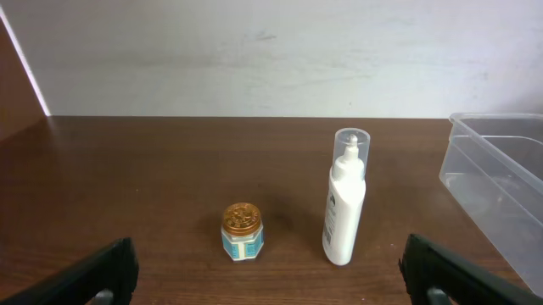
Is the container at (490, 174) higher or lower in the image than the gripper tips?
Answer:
higher
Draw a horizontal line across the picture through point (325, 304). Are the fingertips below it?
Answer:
no
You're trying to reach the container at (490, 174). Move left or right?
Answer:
right
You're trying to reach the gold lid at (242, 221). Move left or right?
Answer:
left
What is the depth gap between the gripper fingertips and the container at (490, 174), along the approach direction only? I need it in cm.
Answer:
19.9 cm
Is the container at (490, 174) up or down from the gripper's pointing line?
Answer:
down
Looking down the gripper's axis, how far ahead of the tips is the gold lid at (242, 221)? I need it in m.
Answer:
0.145 m
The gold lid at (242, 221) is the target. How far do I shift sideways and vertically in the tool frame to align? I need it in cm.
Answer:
3.0 cm to the left; 10.9 cm down
